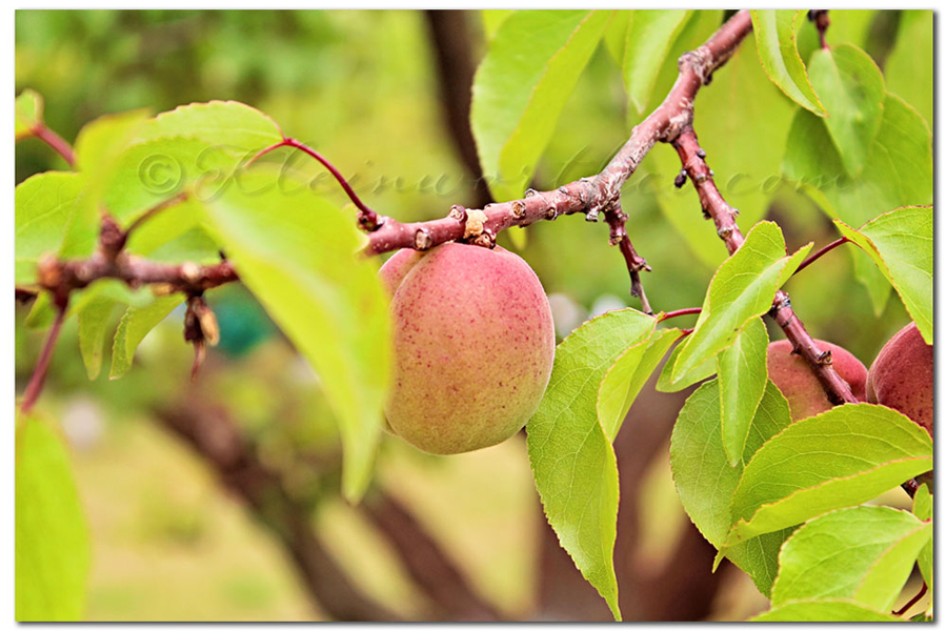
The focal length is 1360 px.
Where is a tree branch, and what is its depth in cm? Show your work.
Location: (584, 187)
Endpoints: (369, 253), (751, 26)
Size in the image = √((751 − 369)² + (253 − 26)²) = 444 px
Real size ≈ 10.8 cm
Distance from the camera = focal length × real size ÷ size in the image = 1360 × 10.8 ÷ 444 = 33.1 cm
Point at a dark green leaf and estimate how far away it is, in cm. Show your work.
Location: (583, 446)
Endpoints: (591, 320), (615, 616)
Size in the image = √((615 − 591)² + (616 − 320)²) = 297 px
Real size ≈ 7.1 cm
Distance from the camera = focal length × real size ÷ size in the image = 1360 × 7.1 ÷ 297 = 32.5 cm
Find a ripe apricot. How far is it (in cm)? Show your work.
Location: (465, 346)
Endpoints: (461, 451), (469, 245)
Size in the image = √((469 − 461)² + (451 − 245)²) = 206 px
Real size ≈ 4.7 cm
Distance from the camera = focal length × real size ÷ size in the image = 1360 × 4.7 ÷ 206 = 31.0 cm
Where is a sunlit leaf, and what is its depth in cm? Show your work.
Location: (317, 301)
Endpoints: (254, 168), (370, 477)
Size in the image = √((370 − 254)² + (477 − 168)²) = 330 px
Real size ≈ 5.7 cm
Distance from the camera = focal length × real size ÷ size in the image = 1360 × 5.7 ÷ 330 = 23.5 cm
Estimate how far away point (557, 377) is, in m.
0.333
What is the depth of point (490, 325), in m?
0.306
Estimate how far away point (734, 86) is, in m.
0.446
